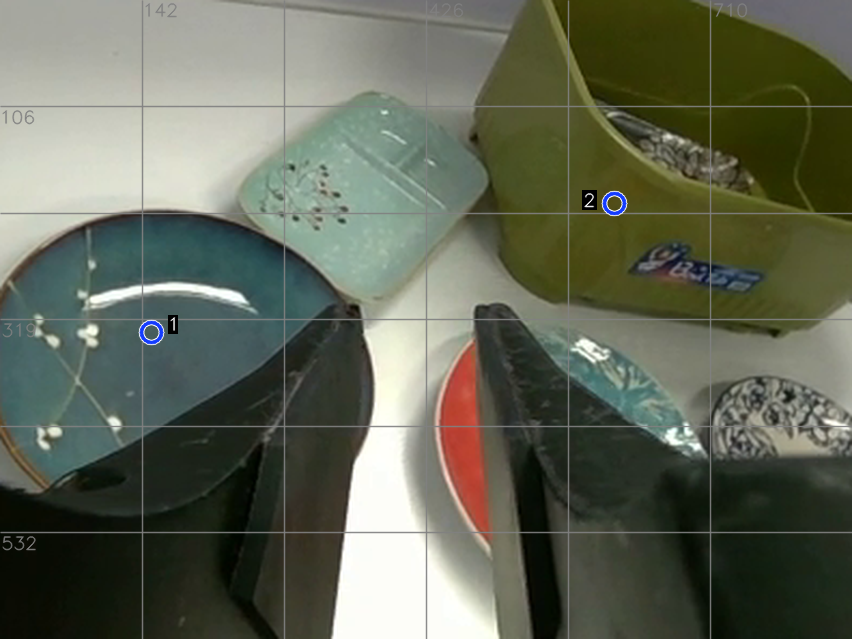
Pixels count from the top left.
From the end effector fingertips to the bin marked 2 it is 0.441 meters.
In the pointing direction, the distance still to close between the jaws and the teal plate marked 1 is 0.179 meters.
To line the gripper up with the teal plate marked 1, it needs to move 0.166 meters to the left.
